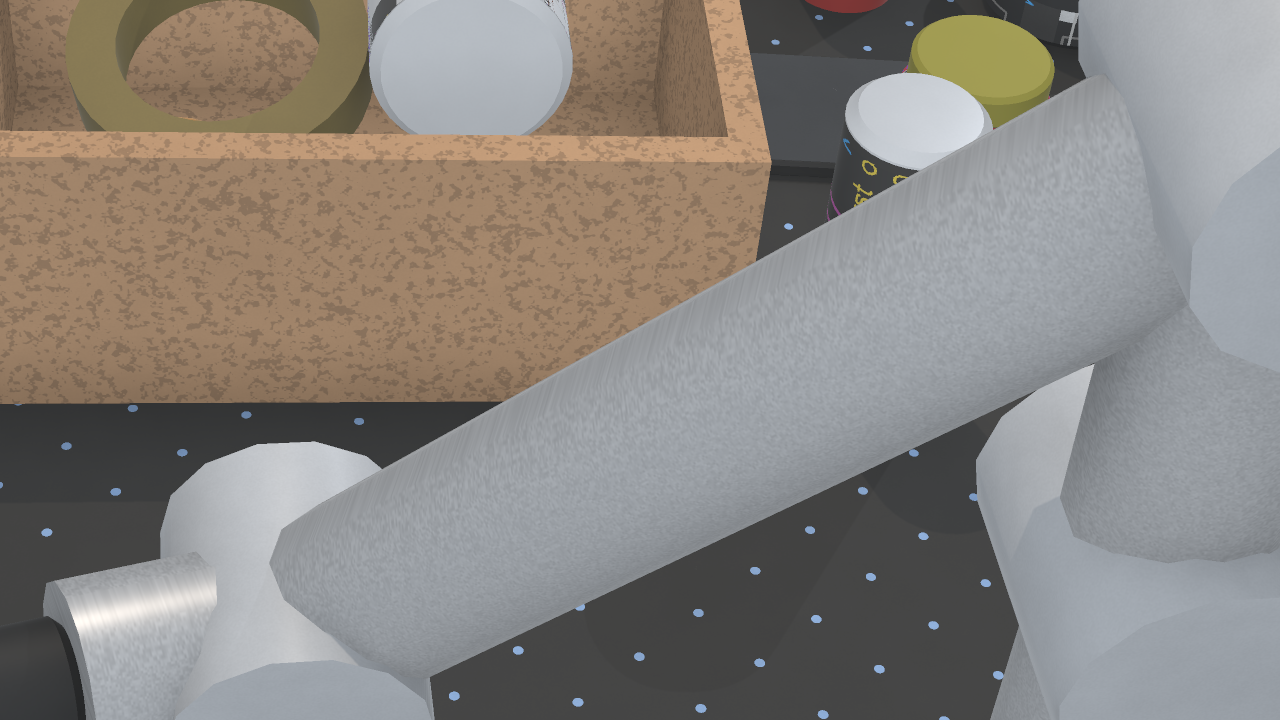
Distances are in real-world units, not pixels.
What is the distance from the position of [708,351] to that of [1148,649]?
13.4 centimetres

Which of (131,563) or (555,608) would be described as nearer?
(555,608)

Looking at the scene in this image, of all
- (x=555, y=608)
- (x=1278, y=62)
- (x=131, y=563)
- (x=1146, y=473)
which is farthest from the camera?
(x=131, y=563)

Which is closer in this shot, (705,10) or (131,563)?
(131,563)

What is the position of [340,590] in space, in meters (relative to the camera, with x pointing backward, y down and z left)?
(-0.699, 0.066, 0.086)

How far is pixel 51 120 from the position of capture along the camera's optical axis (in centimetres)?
102.1

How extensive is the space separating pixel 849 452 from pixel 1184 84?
0.14 metres

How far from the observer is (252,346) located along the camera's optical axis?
2.948 ft

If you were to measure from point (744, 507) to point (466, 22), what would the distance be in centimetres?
29.7

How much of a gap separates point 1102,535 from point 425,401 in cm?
36.5

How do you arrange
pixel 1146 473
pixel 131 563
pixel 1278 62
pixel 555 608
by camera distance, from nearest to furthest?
pixel 1278 62
pixel 1146 473
pixel 555 608
pixel 131 563

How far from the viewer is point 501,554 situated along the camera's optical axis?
2.181ft

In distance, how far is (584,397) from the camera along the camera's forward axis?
0.65 metres

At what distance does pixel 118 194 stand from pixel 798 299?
0.33 meters

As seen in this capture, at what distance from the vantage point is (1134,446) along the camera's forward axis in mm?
598

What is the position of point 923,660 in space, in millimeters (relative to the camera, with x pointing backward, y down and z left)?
(-858, 106, -100)

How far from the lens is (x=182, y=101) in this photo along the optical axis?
1037mm

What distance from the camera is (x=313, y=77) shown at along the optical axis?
900 mm

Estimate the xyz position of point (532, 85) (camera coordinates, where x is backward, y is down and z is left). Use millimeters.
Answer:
(-888, -100, 39)

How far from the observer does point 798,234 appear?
1.01 m

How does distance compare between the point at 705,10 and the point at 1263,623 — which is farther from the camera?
the point at 705,10

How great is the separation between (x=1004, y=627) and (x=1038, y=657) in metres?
0.23

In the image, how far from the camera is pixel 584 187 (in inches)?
33.80
